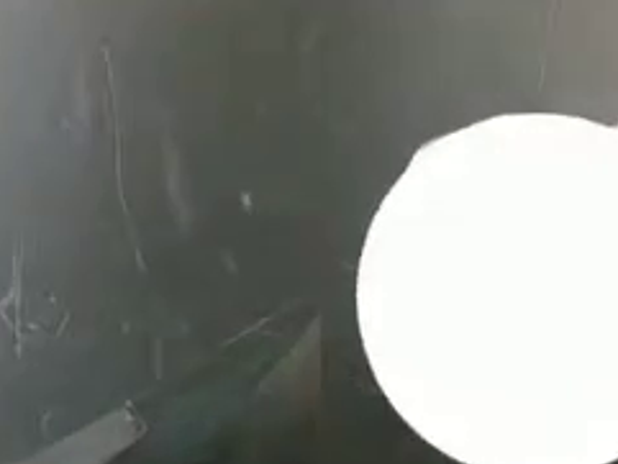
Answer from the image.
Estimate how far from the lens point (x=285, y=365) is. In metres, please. 0.088 metres
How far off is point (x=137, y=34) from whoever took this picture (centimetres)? 19.3 centimetres
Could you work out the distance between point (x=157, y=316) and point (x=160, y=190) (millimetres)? 27 millimetres
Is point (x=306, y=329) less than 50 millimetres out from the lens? no
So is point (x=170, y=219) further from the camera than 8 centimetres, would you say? yes
